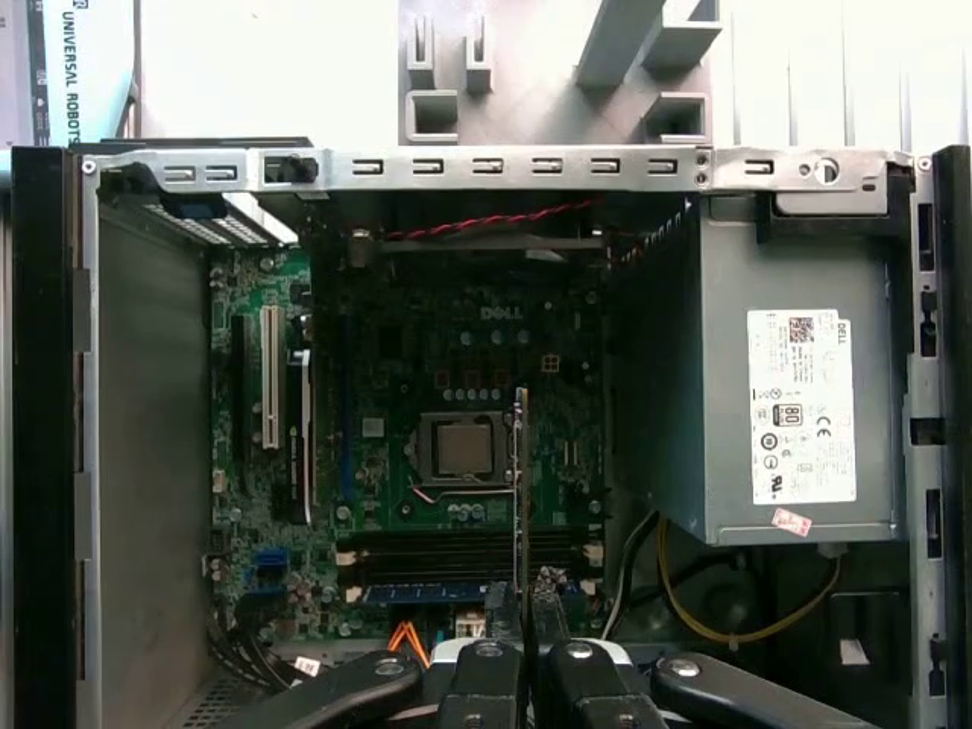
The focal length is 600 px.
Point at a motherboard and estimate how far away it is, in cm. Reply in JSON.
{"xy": [369, 380], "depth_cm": 37.5}
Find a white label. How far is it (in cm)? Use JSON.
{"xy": [801, 371], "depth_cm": 24.0}
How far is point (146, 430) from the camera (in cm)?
30.4
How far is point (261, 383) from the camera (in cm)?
35.7
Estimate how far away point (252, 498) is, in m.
0.37
